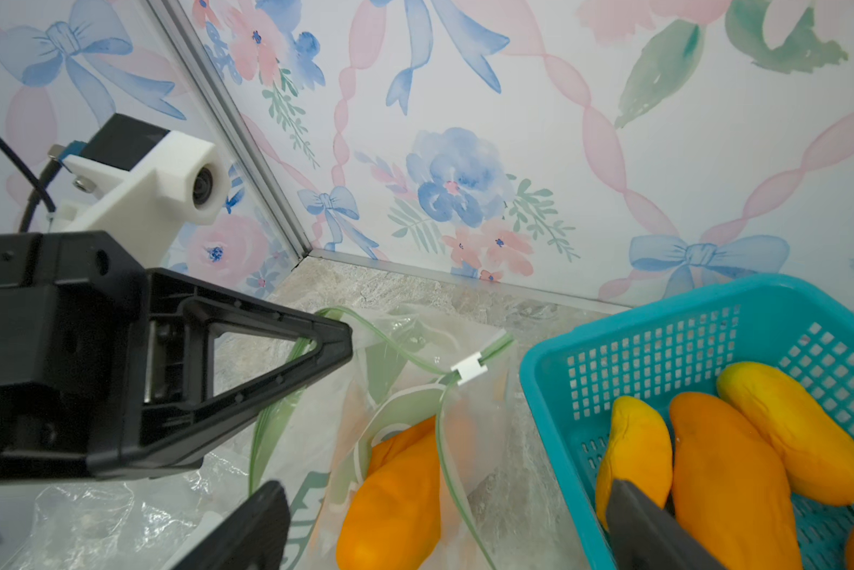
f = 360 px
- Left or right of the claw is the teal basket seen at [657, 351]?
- Right, judging by the image.
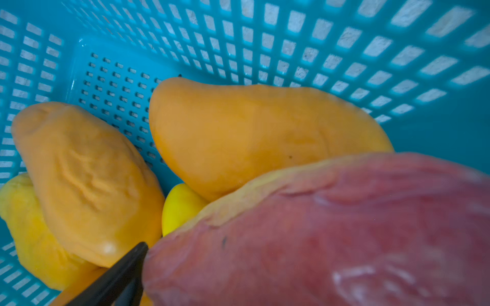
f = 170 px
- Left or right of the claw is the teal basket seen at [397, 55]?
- Right, judging by the image.
